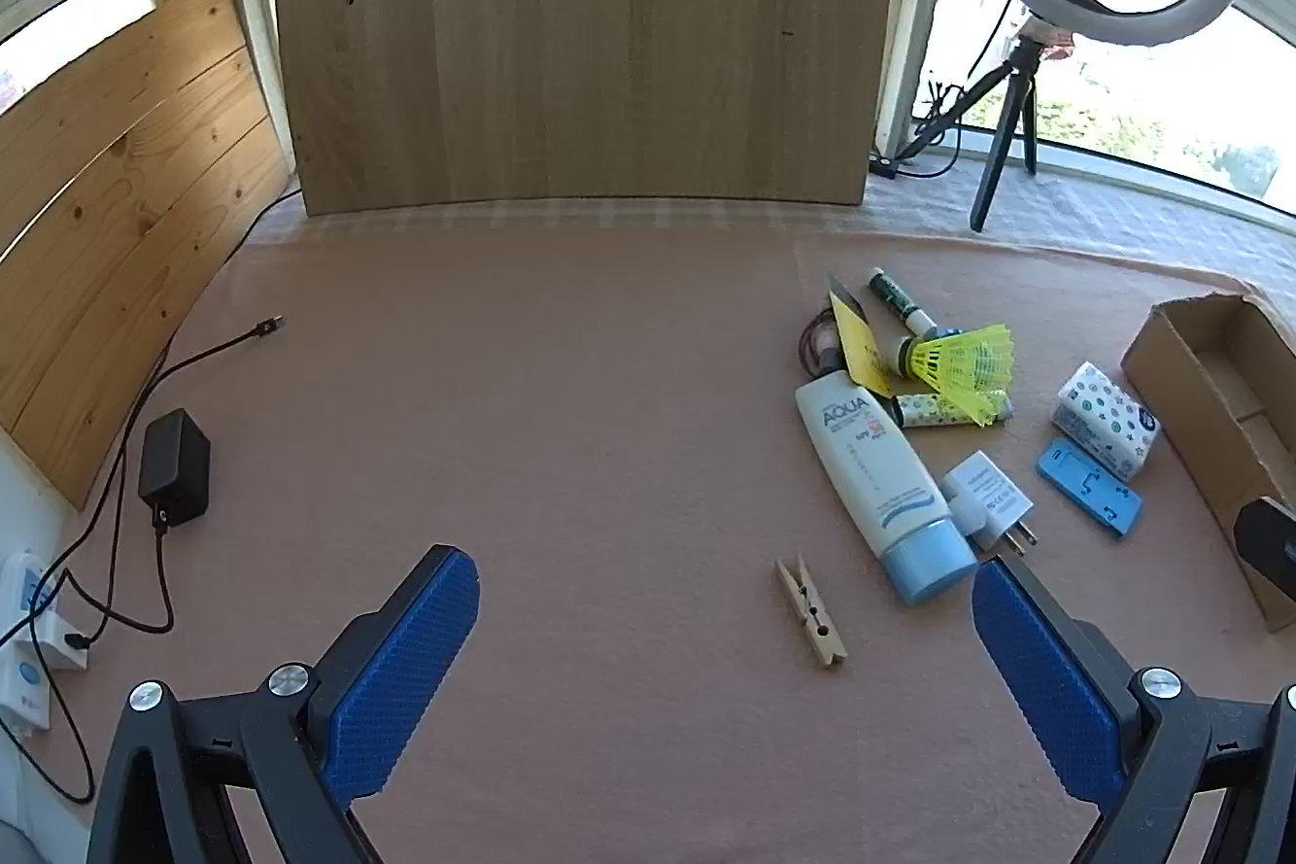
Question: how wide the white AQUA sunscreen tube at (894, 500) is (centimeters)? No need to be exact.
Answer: 5 cm.

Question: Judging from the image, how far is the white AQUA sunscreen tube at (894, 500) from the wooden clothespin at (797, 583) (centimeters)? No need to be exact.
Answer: 6 cm.

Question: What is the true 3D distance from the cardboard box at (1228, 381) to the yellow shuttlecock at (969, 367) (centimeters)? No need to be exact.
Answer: 31 cm.

